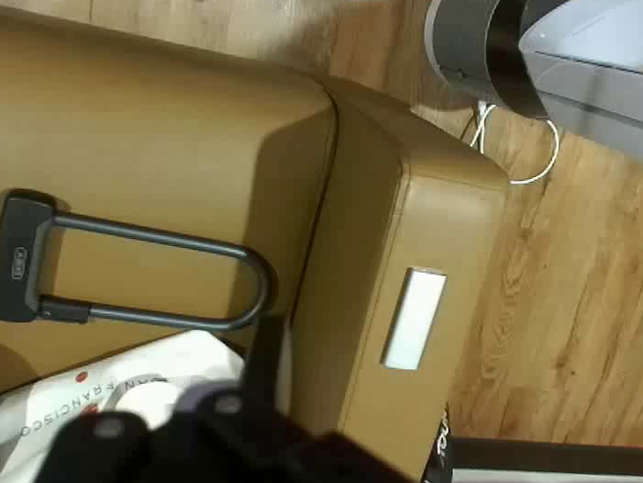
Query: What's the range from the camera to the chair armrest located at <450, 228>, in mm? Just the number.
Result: 556
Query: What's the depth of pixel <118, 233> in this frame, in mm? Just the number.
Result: 724
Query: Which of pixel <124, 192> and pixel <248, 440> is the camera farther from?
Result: pixel <124, 192>
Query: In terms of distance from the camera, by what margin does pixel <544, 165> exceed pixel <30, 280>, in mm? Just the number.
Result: 629
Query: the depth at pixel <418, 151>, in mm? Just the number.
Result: 560
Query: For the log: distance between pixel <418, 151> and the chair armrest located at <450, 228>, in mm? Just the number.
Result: 69
